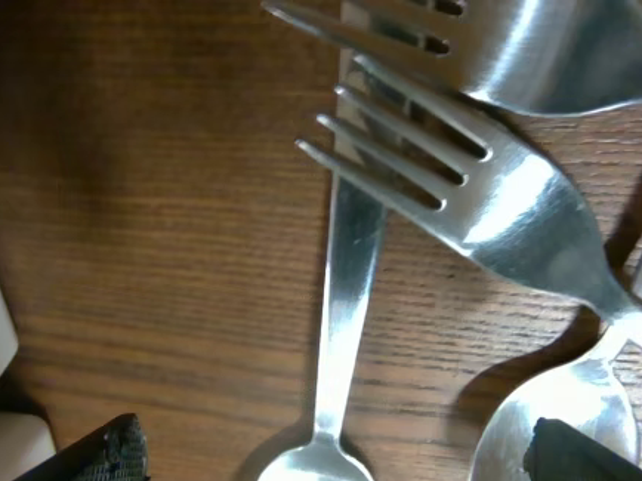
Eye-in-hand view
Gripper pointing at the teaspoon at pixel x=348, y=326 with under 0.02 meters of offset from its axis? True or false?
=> true
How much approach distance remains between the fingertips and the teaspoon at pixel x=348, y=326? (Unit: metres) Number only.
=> 0.032
